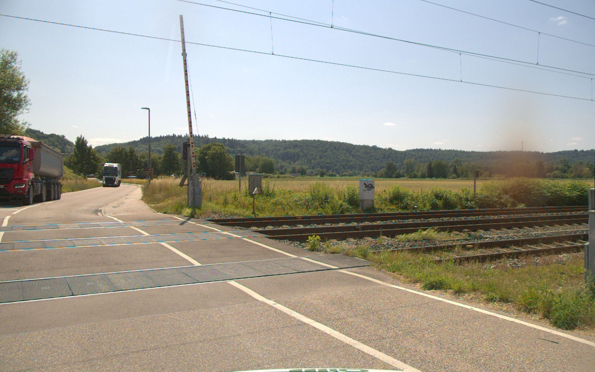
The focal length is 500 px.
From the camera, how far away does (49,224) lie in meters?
16.1

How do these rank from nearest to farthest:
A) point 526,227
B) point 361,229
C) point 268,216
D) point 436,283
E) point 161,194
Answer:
point 436,283 → point 361,229 → point 526,227 → point 268,216 → point 161,194

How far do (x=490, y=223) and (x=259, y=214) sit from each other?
30.4 feet

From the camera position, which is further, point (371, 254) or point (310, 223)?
point (310, 223)

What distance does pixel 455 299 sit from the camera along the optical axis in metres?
6.70

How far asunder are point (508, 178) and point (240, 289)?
2881cm

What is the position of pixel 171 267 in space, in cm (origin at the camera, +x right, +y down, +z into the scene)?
(-237, 146, 908)

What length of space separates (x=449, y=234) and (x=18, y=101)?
1465 inches

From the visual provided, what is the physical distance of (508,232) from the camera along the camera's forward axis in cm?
1563

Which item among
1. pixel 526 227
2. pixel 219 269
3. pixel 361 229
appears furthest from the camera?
pixel 526 227

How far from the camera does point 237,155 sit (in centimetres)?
2438

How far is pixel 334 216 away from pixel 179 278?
1317 centimetres

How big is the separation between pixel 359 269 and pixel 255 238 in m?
4.44

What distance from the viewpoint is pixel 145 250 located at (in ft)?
35.5

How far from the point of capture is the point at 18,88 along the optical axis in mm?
38926

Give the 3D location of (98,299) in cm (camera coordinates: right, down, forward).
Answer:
(-273, 149, 671)

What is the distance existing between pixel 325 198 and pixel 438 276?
17497 mm

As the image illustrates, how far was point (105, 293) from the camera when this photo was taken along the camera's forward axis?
711 cm

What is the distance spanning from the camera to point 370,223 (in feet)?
60.2

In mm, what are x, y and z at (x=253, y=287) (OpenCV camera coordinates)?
(-721, 1489, 7464)

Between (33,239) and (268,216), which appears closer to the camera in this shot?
(33,239)

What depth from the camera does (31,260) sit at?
9.57 m

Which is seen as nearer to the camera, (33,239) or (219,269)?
(219,269)
